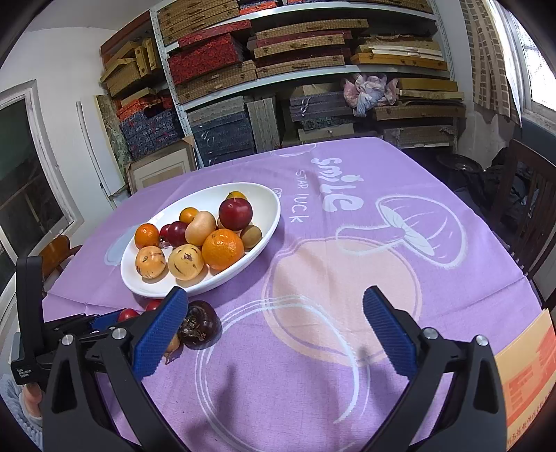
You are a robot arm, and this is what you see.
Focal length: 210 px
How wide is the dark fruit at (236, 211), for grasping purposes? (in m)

0.040 meters

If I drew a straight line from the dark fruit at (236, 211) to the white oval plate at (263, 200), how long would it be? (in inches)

3.6 inches

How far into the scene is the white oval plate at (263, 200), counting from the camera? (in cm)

32.5 centimeters

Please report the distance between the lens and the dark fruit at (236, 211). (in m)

0.240 meters

